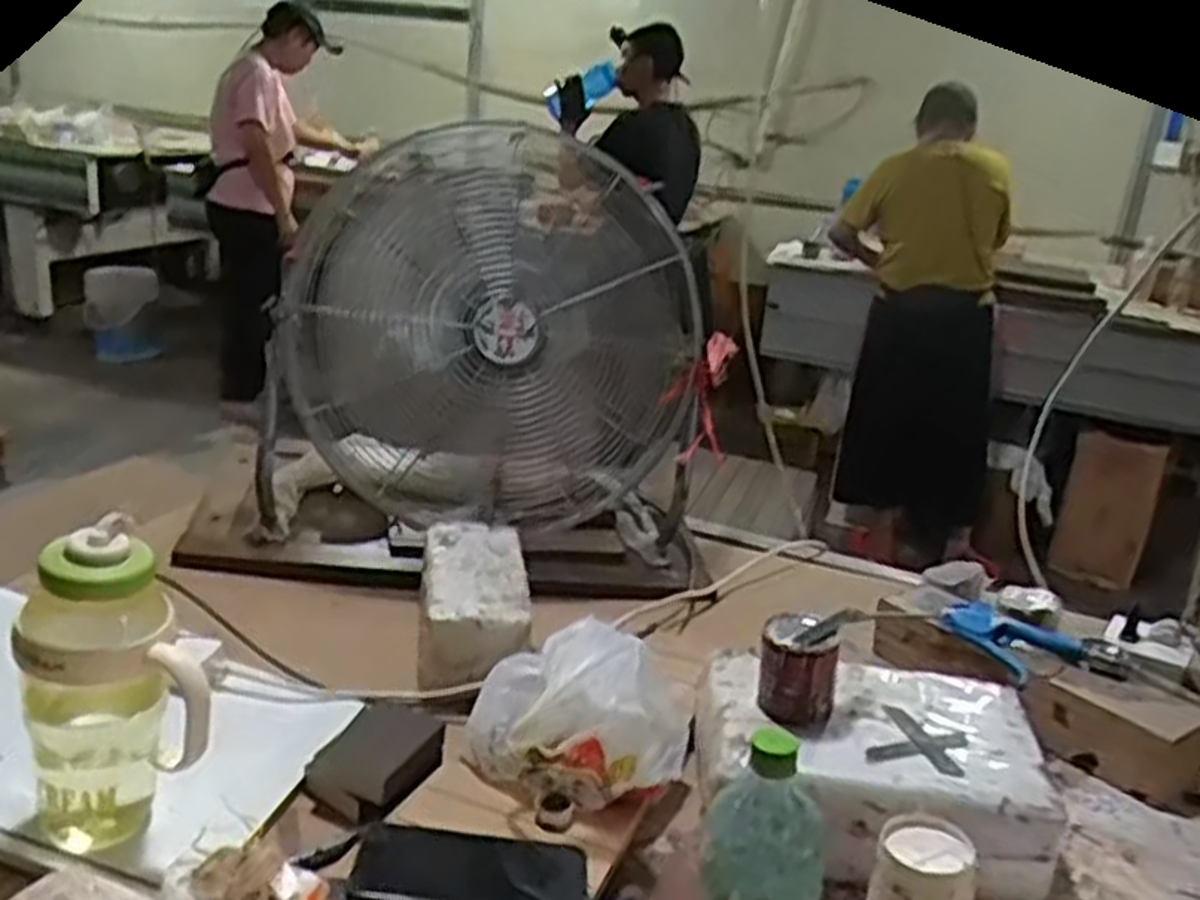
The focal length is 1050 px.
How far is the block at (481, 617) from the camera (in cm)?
113.1
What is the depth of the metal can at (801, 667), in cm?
90.3
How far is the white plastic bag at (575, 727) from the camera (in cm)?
91.0
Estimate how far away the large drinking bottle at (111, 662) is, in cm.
76.3
